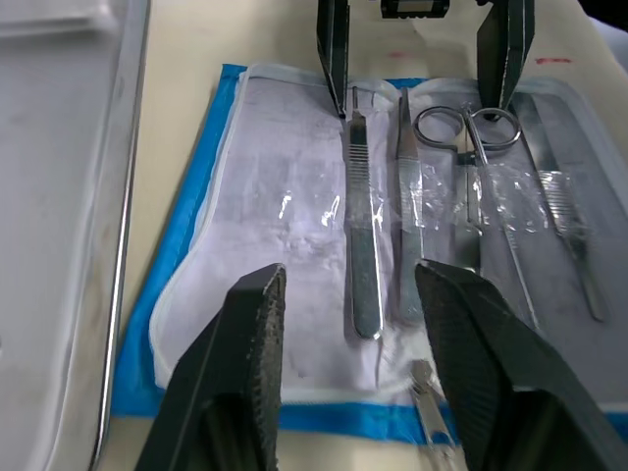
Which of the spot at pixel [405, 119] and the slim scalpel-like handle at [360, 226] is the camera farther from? spot at pixel [405, 119]
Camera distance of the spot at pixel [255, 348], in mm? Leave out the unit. 65
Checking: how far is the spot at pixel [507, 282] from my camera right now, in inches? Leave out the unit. 5.4
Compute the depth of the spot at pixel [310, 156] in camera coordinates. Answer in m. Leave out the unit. 0.177
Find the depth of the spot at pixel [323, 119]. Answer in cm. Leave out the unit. 19.1
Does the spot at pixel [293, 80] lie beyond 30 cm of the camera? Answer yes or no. no
